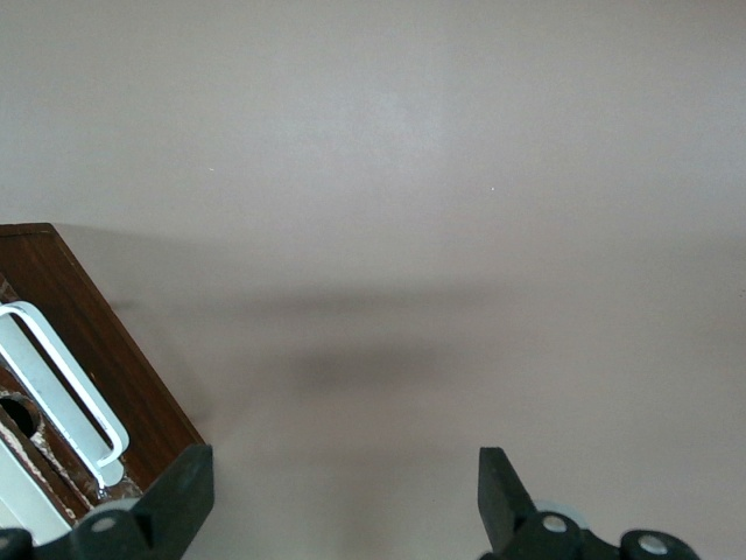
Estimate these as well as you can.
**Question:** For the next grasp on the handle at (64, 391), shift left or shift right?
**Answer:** left

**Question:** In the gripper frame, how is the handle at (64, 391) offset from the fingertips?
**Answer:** 274 mm left, 86 mm down, 242 mm forward

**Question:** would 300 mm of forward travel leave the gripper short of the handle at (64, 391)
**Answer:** no

